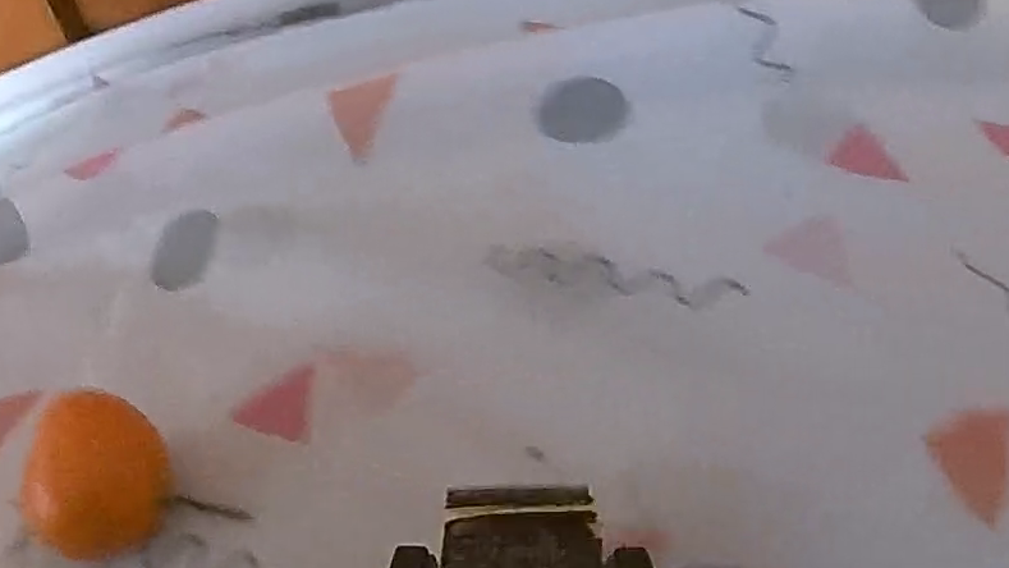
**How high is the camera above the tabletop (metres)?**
The camera is 0.135 m above the tabletop.

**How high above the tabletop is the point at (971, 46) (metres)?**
The point at (971, 46) is 0.018 m above the tabletop.

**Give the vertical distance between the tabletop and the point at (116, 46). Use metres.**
Relative to the tabletop, the height of the point at (116, 46) is 0.022 m.

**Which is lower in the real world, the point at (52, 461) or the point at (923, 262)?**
Of the point at (52, 461) and the point at (923, 262), the point at (923, 262) is lower.

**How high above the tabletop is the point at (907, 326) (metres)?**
Relative to the tabletop, the height of the point at (907, 326) is 0.000 m.

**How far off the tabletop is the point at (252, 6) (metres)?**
Relative to the tabletop, the height of the point at (252, 6) is 0.019 m.

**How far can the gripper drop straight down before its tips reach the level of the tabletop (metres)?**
The tool tip's height over the tabletop is 0.016 m.

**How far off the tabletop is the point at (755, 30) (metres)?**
Relative to the tabletop, the height of the point at (755, 30) is 0.024 m.

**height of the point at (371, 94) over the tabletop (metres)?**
Relative to the tabletop, the height of the point at (371, 94) is 0.023 m.

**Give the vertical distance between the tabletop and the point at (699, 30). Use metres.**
The point at (699, 30) is 0.025 m above the tabletop.

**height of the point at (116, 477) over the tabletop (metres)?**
Measured up from the tabletop, the point at (116, 477) is at 0.020 m.

